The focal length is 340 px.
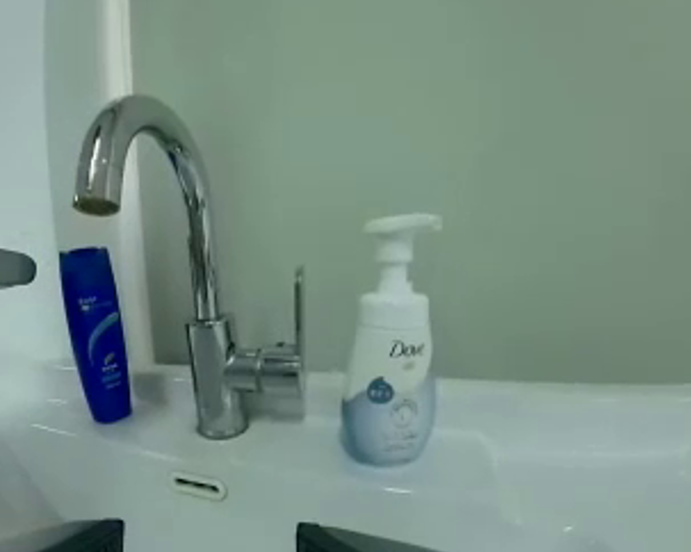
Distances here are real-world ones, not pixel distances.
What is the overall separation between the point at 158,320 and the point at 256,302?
0.583 ft

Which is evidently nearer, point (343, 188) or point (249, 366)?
point (249, 366)

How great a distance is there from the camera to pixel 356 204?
451 millimetres

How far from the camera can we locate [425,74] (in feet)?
1.43

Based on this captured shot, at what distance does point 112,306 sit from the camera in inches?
11.01

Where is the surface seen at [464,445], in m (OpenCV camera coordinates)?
(0.101, 0.127, 0.262)

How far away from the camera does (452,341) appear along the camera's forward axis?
443 mm

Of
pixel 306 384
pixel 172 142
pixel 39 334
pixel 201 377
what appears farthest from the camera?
pixel 39 334

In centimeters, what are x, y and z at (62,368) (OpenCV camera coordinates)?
(-36.9, 11.0, 34.0)

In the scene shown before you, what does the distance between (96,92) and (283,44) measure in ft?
0.96

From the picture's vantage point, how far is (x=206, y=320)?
10.17 inches

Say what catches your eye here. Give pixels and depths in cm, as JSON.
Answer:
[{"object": "bottle", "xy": [90, 334], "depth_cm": 25.6}]

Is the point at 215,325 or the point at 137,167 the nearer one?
the point at 215,325

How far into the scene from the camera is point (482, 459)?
0.806 ft

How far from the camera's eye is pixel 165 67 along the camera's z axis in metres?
0.48

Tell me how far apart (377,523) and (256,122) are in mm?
477

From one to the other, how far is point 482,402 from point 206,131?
477 millimetres

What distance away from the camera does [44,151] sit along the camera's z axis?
13.47 inches
